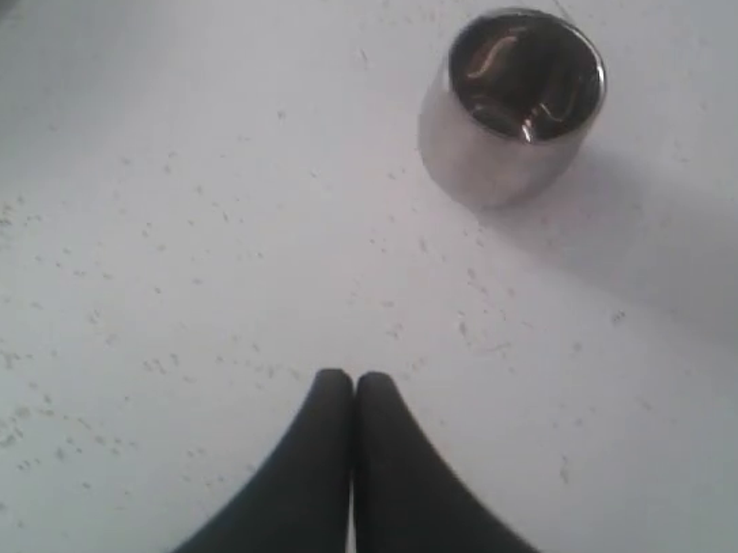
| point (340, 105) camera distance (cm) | 37 |
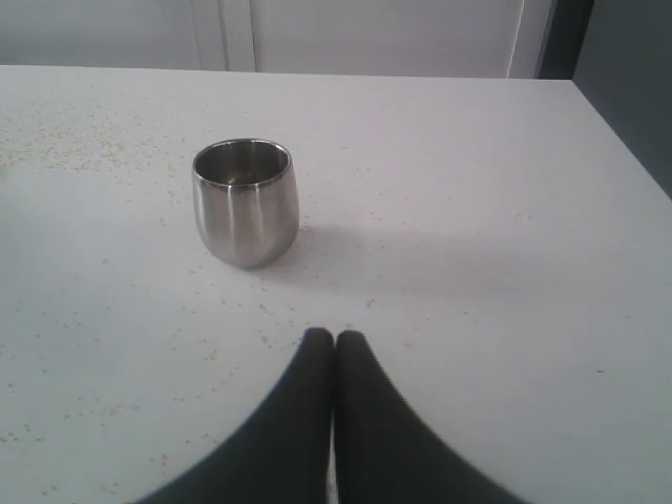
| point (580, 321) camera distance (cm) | 35 |
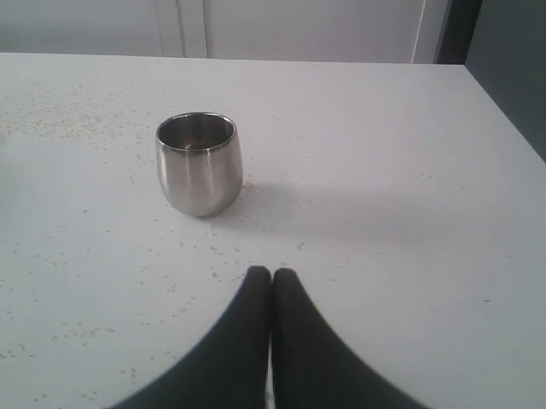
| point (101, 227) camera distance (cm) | 38 |
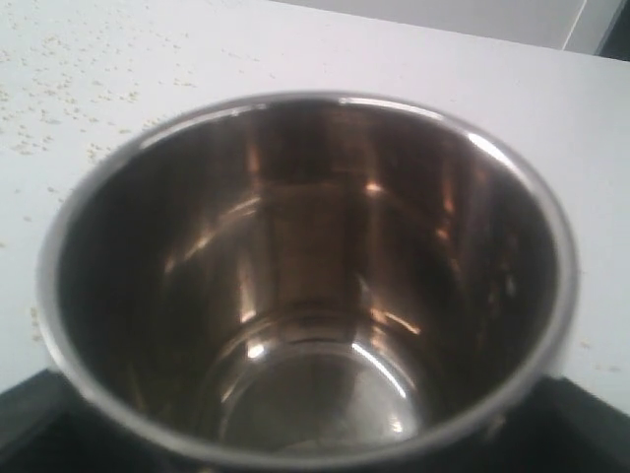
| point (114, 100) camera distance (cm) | 26 |
